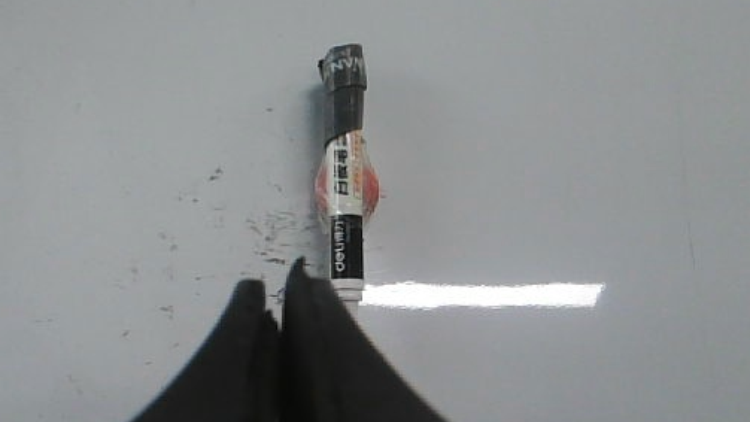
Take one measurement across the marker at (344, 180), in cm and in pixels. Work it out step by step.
Real size ≈ 2.8 cm
Edges: (316, 180), (377, 180)
Apparent size = 377 - 316 = 61 px
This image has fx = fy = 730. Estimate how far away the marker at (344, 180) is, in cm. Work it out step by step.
Depth = focal length · real size / apparent size = 730 · 2.8 / 61 = 33.5 cm
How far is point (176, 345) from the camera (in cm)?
33.5
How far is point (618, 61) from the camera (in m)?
0.359
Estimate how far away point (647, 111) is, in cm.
35.3
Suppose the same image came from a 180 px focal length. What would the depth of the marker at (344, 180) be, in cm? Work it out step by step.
Depth = focal length · real size / apparent size = 180 · 2.8 / 61 = 8.3 cm
